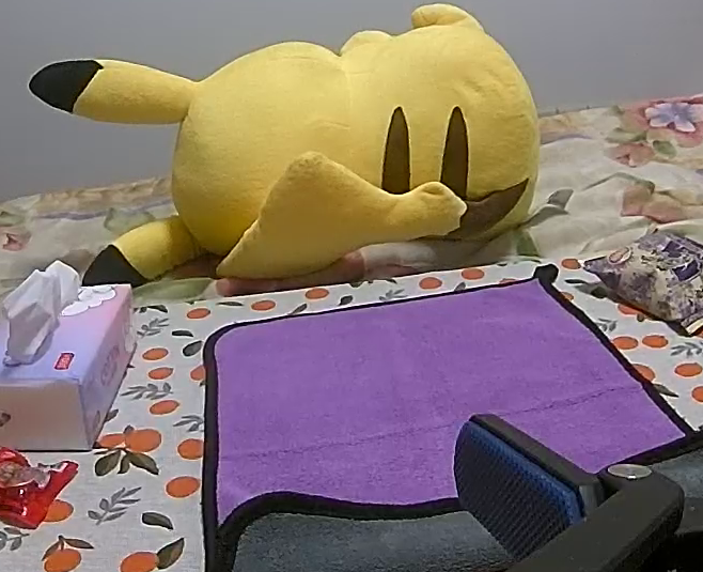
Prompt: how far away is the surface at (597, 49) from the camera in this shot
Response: around 75.7 inches

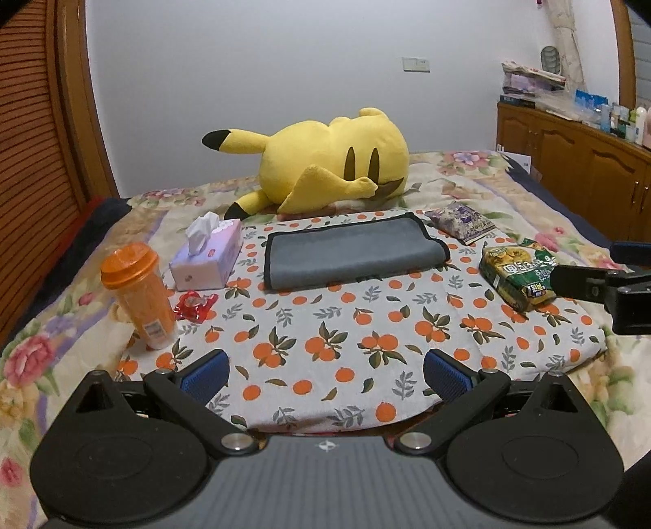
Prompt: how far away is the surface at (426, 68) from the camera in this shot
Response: around 56.8 inches

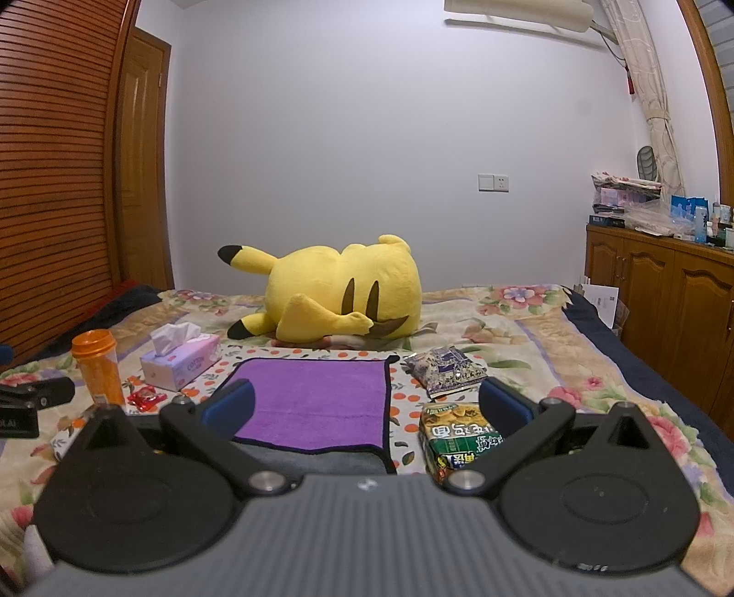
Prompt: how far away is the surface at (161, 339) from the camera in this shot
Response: around 21.0 inches

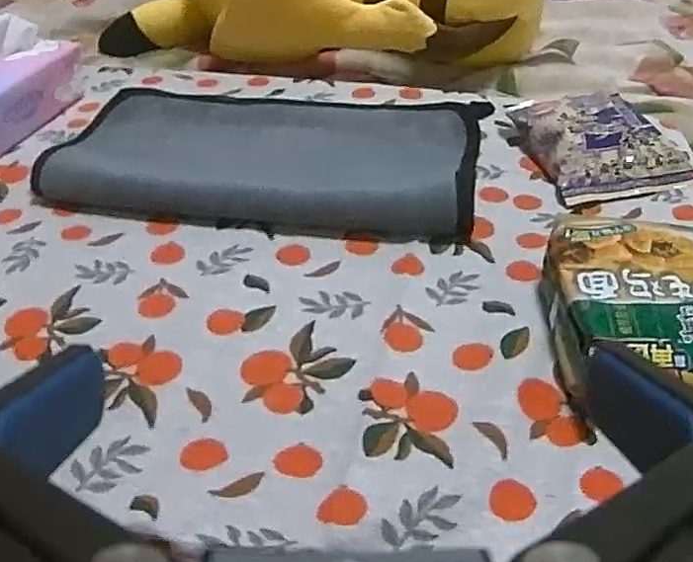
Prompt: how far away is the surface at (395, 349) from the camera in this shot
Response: around 15.1 inches

